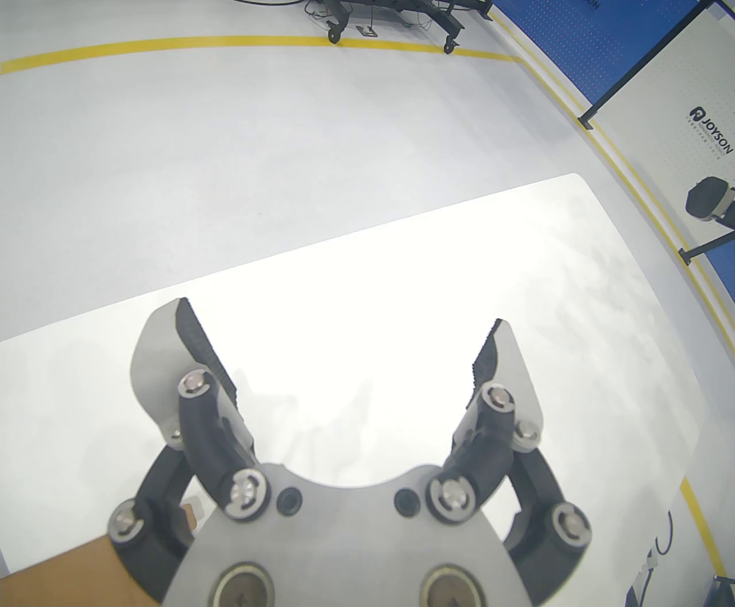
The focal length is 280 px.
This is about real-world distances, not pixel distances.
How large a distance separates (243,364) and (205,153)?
1118mm

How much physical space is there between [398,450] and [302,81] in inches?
66.75

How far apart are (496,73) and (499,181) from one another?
1.312 m

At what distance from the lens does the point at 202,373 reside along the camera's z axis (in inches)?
3.26

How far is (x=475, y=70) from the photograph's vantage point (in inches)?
77.89

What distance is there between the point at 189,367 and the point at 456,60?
2.754 m

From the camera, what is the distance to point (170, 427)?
0.082 metres

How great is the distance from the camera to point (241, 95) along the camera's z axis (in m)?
1.188

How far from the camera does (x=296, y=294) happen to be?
0.288 meters

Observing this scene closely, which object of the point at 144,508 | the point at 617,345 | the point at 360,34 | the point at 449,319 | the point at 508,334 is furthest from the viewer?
the point at 360,34

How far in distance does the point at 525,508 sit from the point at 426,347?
25.0cm

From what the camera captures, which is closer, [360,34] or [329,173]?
[329,173]

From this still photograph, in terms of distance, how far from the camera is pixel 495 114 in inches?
71.61

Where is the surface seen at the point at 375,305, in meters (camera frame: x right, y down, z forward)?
(0.027, -0.003, 0.316)

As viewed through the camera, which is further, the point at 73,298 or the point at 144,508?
the point at 73,298

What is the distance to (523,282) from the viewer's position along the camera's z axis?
41.6 centimetres

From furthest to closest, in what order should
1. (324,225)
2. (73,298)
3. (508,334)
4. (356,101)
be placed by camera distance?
(356,101)
(324,225)
(73,298)
(508,334)

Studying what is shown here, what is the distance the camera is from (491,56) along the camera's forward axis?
2169 millimetres

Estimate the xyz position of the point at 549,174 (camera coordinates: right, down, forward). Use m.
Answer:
(1.314, -0.887, 1.757)

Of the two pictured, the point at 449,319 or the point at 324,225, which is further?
the point at 324,225

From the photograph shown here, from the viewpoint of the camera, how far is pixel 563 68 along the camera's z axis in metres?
2.247

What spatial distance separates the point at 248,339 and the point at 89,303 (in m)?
0.821

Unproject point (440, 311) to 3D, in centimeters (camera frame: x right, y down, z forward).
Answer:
(11.2, 0.5, 34.4)
